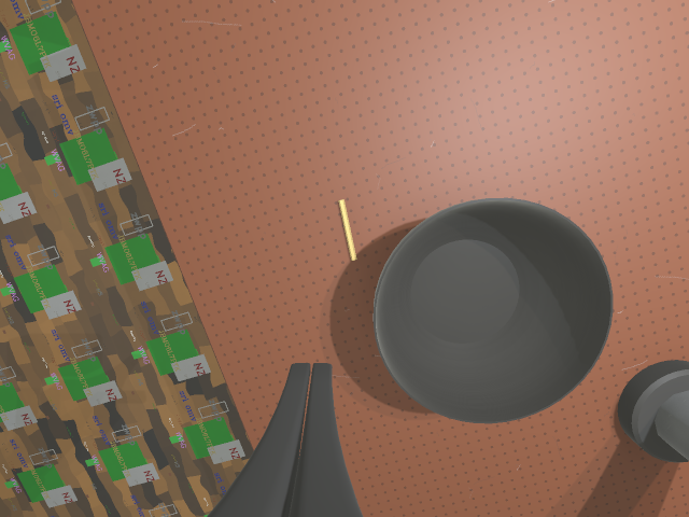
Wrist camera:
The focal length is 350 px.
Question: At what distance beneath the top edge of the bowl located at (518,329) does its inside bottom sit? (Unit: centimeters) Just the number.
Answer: 6.2

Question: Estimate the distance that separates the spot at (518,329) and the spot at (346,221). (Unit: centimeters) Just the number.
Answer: 17.4

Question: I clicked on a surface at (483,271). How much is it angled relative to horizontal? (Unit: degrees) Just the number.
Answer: 0

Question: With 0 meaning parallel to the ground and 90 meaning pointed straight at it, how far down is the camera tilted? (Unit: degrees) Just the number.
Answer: 79

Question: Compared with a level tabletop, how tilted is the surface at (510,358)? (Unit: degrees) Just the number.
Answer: 49

